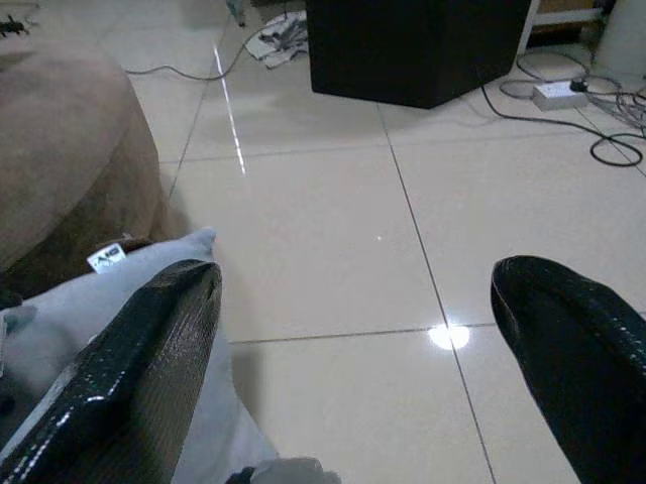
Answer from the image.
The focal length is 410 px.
Operator: Quick one: the point at column 133, row 170 or the point at column 18, row 369, which is farther out from the camera? Answer in JSON.
Robot: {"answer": "point at column 133, row 170"}
Operator: Camera-to-point at column 637, row 141 range? Use cm. Round it. Answer in JSON.
Robot: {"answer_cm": 104}
Operator: Quick one: depth of the point at column 600, row 200? Use cm. Round it. Answer in JSON.
Robot: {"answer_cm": 90}
Operator: Distance, the point at column 18, row 369 to the point at column 637, row 141? Use cm. Round it. Answer in JSON.
Robot: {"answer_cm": 131}
Operator: Less than 100 centimeters from the camera: is that where the point at column 338, row 421 is? Answer in JSON.
Robot: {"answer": true}
Operator: Which is the more faraway one, the point at column 388, row 114 or the point at column 172, row 447? Answer in JSON.
Robot: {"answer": "point at column 388, row 114"}
Operator: Estimate the real-world distance between the point at column 172, row 447 and the point at column 388, row 114. Use cm. Round it. Answer in JSON.
Robot: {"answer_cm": 122}
